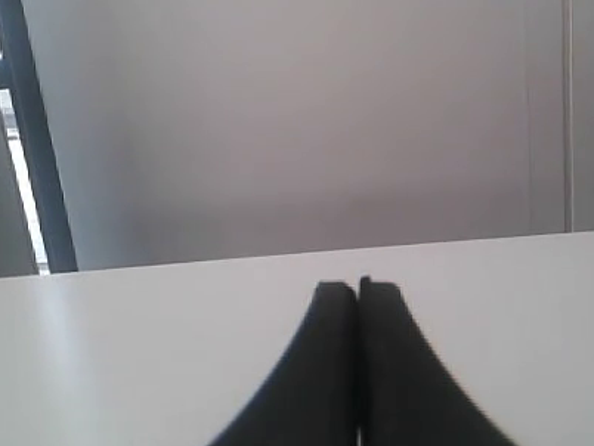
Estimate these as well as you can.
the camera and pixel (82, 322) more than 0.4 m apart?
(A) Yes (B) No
(A)
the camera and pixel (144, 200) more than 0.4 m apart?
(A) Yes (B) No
(A)
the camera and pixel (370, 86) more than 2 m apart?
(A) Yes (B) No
(B)
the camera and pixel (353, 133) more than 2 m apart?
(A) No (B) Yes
(A)
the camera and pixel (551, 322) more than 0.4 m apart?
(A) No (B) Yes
(B)
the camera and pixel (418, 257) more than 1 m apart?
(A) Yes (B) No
(B)
